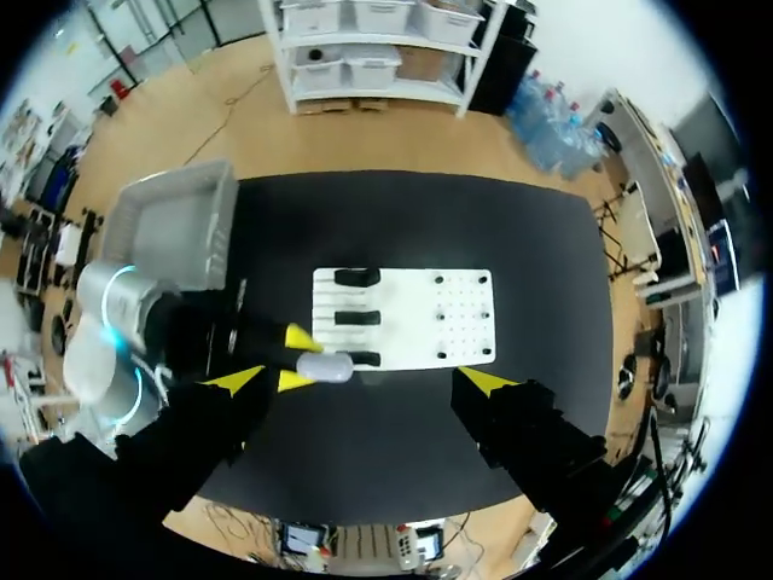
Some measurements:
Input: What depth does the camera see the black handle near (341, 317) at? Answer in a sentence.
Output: I'd estimate 36.1 centimetres.
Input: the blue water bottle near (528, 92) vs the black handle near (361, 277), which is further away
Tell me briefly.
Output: Looks like the blue water bottle.
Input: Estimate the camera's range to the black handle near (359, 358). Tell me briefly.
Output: Around 35.4 centimetres.
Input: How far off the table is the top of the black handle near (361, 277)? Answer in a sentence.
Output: It reaches 4.1 centimetres.
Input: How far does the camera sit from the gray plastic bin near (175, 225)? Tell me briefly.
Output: Roughly 41.5 centimetres from the viewpoint.
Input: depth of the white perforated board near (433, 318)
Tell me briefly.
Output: Around 38.9 centimetres.
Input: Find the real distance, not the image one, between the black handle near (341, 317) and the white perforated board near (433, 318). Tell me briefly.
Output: Around 14.2 centimetres.
